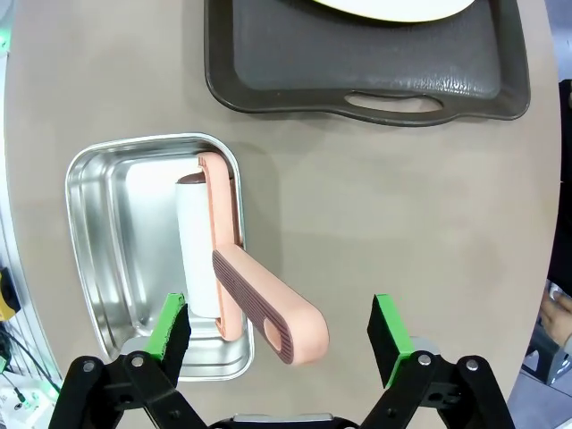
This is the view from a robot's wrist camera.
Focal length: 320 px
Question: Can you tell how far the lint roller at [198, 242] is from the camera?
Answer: 214mm.

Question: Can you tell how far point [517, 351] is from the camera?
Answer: 323mm.

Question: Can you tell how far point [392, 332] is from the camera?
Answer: 107mm.

